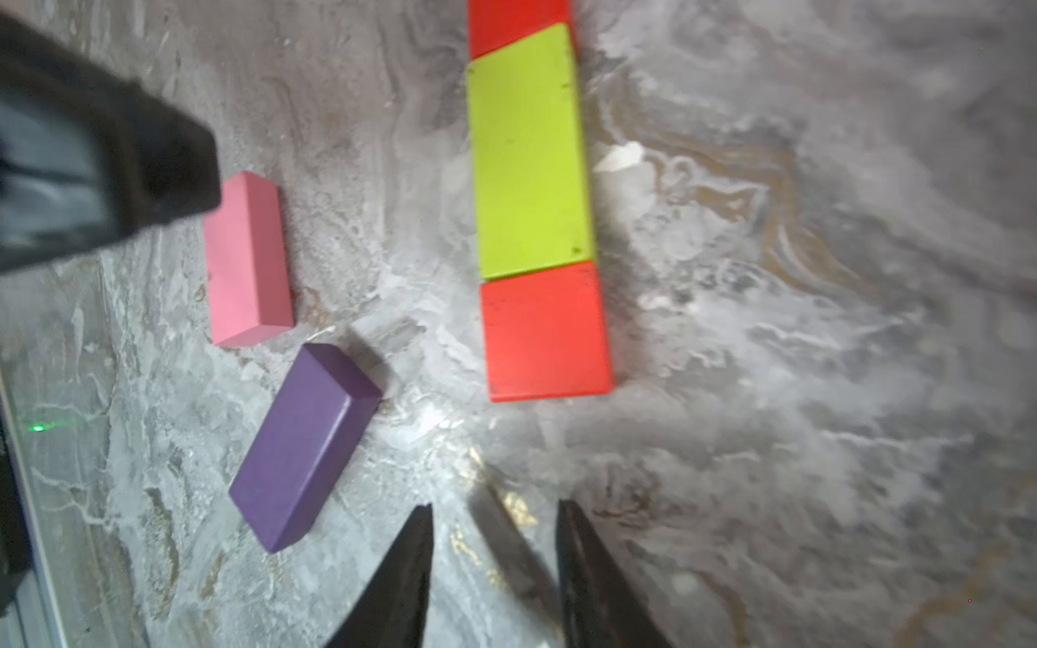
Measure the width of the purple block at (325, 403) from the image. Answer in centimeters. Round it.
3 centimeters
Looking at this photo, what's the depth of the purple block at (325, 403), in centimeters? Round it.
12 centimeters
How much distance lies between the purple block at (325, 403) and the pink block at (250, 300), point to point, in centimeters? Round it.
5 centimeters
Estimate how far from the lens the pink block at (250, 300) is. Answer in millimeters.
133 millimeters
